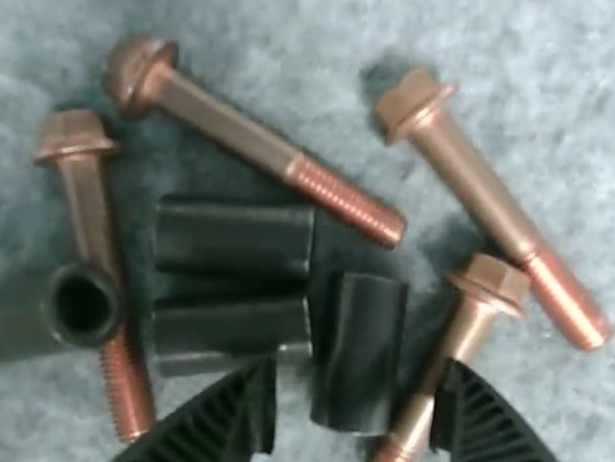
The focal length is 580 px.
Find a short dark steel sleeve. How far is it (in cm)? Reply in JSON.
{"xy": [354, 393], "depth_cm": 12.3}
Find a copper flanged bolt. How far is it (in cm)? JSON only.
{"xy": [411, 110], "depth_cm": 12.1}
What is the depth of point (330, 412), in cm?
12.5
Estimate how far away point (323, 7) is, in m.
0.135
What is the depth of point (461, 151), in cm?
12.6
